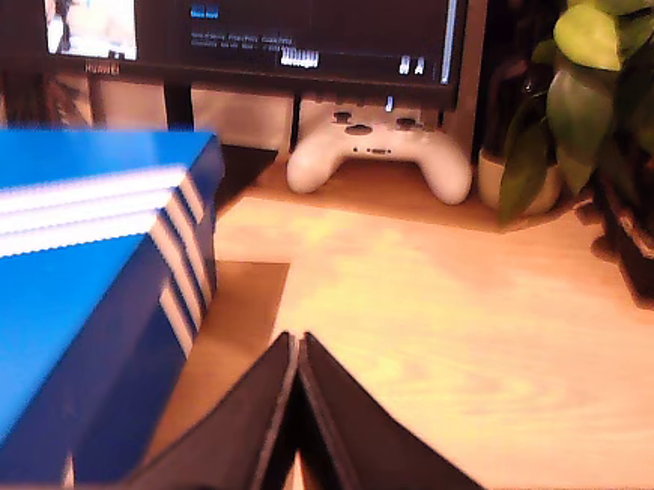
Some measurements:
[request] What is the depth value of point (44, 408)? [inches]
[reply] approximately 8.3in
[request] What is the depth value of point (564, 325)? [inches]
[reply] approximately 16.9in
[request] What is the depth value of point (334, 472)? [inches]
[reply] approximately 3.5in
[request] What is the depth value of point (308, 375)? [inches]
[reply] approximately 4.4in
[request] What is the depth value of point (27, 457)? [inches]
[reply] approximately 8.0in
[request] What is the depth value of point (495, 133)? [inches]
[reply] approximately 21.0in
